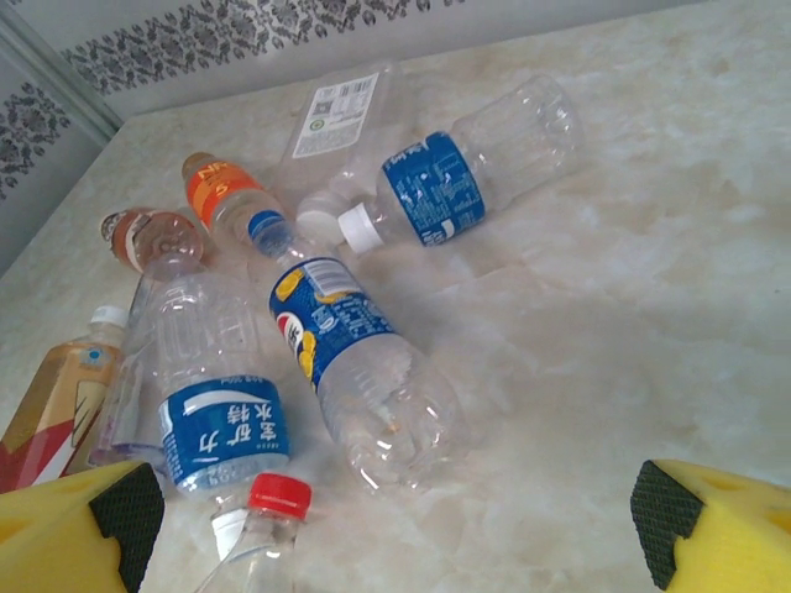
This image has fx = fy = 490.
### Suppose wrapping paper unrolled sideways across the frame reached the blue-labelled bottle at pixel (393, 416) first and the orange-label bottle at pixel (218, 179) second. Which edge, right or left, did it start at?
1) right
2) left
1) right

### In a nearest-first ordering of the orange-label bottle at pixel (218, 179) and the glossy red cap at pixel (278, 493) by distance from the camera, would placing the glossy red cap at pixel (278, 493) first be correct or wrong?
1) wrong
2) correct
2) correct

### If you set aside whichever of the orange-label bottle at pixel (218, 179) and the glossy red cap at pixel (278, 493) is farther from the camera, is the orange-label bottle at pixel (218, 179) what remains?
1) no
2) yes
1) no

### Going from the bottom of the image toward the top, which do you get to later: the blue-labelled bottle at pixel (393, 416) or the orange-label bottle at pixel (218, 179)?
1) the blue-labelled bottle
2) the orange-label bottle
2) the orange-label bottle

